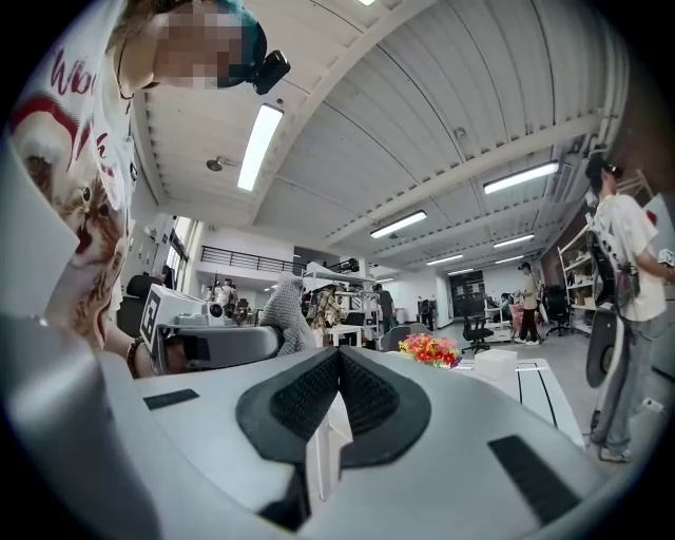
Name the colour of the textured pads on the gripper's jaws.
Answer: Black
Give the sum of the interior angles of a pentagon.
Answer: 540 degrees
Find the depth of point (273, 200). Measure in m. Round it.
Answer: 2.7 m.
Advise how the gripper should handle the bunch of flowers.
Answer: Grip gently, without crushing the petals
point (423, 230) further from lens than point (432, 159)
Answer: Yes.
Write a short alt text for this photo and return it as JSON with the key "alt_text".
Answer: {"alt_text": "Fisheye view from a gripper in a busy indoor workspace, with people standing nearby and ceiling lights overhead"}
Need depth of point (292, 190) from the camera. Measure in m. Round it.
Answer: 2.5 m.
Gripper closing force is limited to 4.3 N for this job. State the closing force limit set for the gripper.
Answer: 4.3 N
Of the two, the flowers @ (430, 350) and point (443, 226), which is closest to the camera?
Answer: The flowers @ (430, 350).
